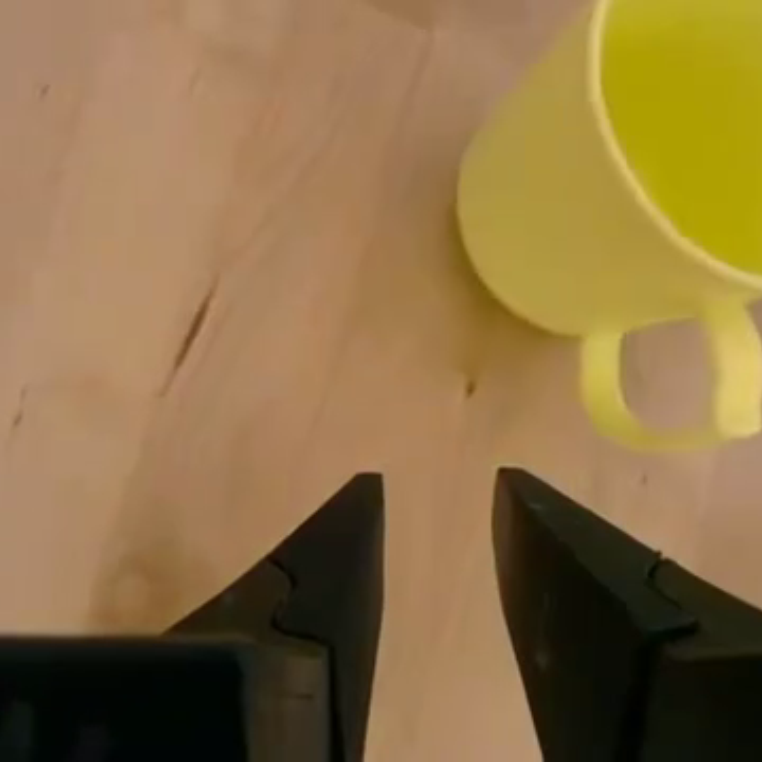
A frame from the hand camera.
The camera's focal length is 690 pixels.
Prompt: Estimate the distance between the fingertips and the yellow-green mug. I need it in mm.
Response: 153

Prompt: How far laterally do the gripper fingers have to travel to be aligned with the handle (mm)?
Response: 70 to the right

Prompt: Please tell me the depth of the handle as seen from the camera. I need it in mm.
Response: 149

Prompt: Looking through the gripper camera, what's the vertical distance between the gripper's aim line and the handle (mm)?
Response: 17 up

